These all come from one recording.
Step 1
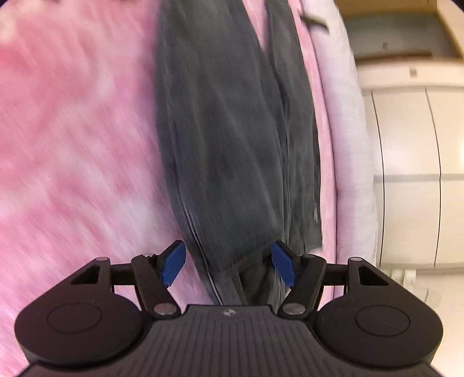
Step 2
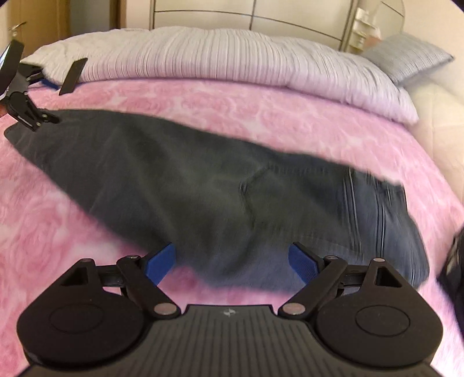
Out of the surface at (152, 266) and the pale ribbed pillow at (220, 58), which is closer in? Pretty sure it's the surface at (152, 266).
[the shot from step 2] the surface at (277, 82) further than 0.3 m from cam Yes
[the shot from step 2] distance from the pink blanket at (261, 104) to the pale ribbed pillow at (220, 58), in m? Around 0.230 m, point to point.
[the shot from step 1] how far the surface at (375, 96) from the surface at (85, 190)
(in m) Looks like 2.426 m.
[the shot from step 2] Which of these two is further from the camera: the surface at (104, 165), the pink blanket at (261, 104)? That's the pink blanket at (261, 104).
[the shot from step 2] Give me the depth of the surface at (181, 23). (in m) It's 1.422 m away.
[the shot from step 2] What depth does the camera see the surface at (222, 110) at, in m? 0.472 m or so.
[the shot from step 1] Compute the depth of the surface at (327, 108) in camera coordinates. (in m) It's roughly 0.726 m from the lens.
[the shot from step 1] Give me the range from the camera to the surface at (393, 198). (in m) Depth: 1.589 m.
